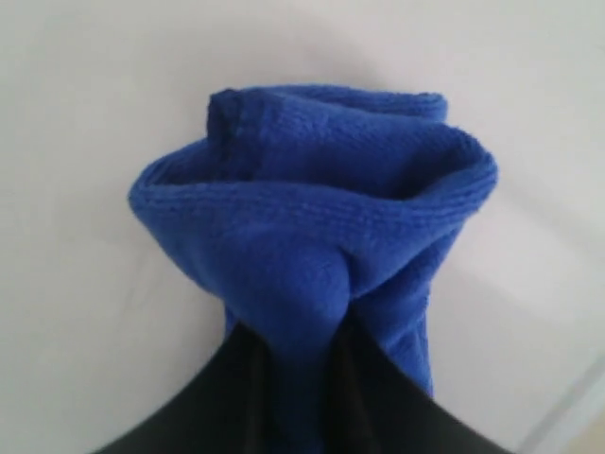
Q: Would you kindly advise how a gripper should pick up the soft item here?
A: Pinch a raised fold gently but firmly, then lift slowly so it doesn't slip.
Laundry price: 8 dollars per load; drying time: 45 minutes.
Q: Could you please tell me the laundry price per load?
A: 8 dollars
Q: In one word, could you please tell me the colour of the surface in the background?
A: White
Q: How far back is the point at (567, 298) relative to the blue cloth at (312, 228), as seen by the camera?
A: 8.6cm
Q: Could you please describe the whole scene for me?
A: A crumpled, folded piece of blue fabric is seen up close against a pale, plain surface. Dark, blurry shapes, probably the gripper's fingers, reach in from the bottom edge around the lower part of the fabric.
